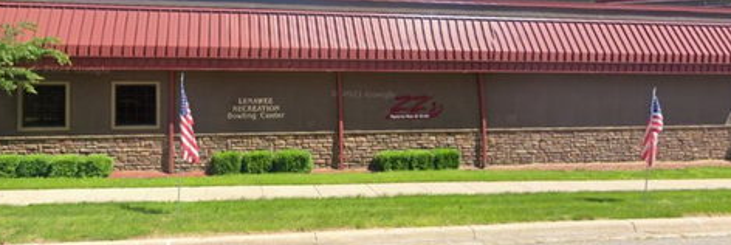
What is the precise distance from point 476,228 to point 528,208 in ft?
5.66

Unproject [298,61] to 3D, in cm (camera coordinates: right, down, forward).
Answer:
(-166, -148, 1332)

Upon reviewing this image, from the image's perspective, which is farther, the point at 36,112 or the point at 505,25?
the point at 505,25

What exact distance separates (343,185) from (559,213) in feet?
13.6

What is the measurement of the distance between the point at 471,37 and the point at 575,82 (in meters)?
3.48

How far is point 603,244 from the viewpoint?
808 cm

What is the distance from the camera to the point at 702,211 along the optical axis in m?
9.84

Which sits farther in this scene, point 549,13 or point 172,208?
point 549,13

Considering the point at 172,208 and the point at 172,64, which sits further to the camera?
the point at 172,64

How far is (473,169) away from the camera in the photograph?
14.8 m

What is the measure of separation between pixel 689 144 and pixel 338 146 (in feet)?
34.3

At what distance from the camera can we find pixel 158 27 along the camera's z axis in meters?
12.5

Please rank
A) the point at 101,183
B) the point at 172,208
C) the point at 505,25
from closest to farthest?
the point at 172,208 < the point at 101,183 < the point at 505,25

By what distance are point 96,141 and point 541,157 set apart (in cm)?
1178

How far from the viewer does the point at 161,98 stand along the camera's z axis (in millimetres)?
13180

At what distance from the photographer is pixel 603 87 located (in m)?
16.8

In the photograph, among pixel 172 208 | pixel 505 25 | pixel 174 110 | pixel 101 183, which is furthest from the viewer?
pixel 505 25

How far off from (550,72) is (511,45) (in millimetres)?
1236

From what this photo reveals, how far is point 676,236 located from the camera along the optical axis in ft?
28.7

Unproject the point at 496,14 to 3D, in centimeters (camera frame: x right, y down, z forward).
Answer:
(348, -296, 1594)

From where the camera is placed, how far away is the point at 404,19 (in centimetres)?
1490

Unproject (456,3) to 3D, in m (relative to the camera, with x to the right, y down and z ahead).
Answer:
(2.34, -3.20, 15.44)

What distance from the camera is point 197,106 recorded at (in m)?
13.4
